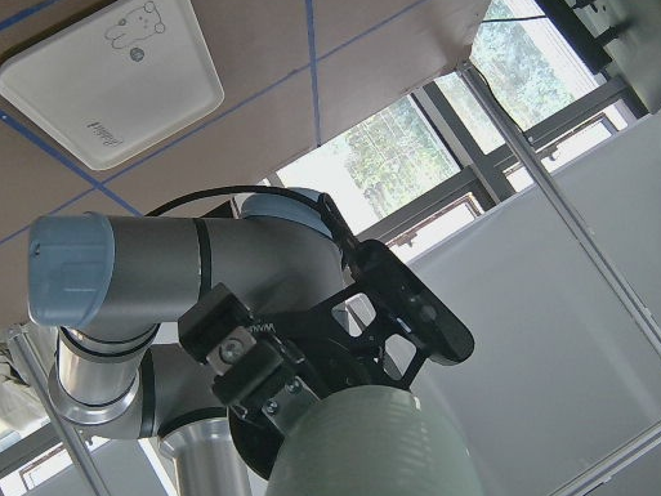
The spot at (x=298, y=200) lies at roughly 45.0 centimeters from the camera.
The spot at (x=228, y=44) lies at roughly 80.1 centimeters from the camera.
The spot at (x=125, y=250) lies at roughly 38.8 centimeters from the camera.
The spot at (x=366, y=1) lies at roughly 90.0 centimeters from the camera.
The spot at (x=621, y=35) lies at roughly 110.2 centimeters from the camera.
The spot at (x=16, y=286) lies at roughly 113.0 centimeters from the camera.
